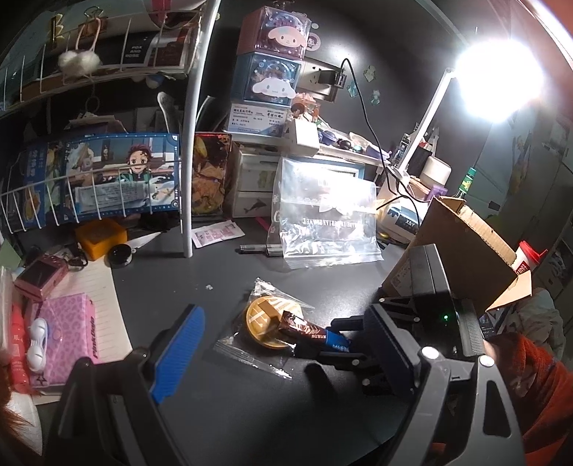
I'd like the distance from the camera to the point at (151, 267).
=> 0.276 m.
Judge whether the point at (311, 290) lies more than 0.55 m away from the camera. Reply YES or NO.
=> NO
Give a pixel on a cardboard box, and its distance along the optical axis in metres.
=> (466, 250), 0.210 m
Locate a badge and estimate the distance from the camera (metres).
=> (263, 320), 0.243 m
